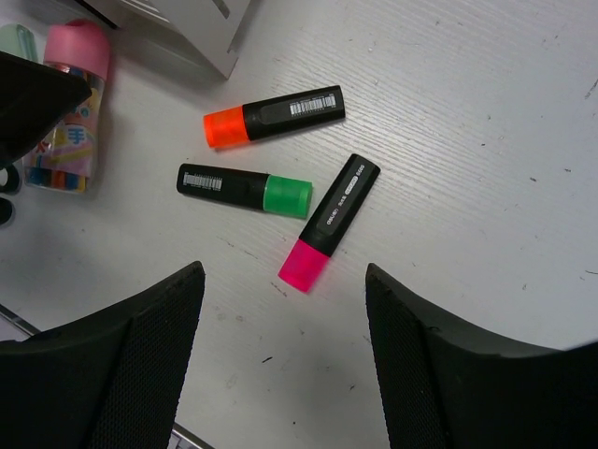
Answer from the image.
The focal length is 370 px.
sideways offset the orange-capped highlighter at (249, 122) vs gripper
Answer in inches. left 1.2
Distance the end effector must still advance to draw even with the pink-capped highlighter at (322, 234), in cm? 8.0
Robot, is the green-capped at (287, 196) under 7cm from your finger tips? no
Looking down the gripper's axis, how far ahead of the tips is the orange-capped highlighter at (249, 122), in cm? 14.7
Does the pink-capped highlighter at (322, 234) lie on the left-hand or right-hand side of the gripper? right
